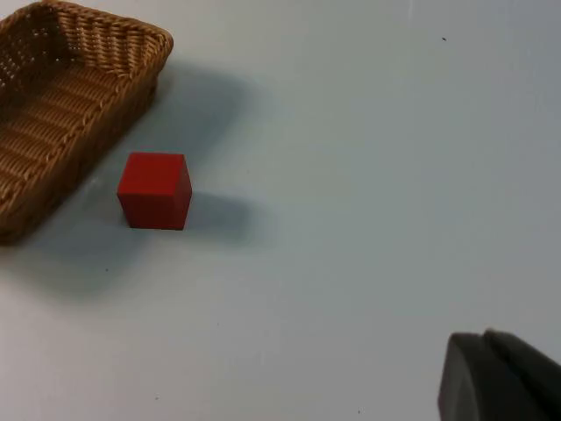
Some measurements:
**Question:** Is it true that the red cube at (154, 190) is anywhere but the right half of the image?
**Answer:** yes

**Question:** Which way should I slide the picture under the crop box to centre the red cube at (154, 190), left or right?
**Answer:** right

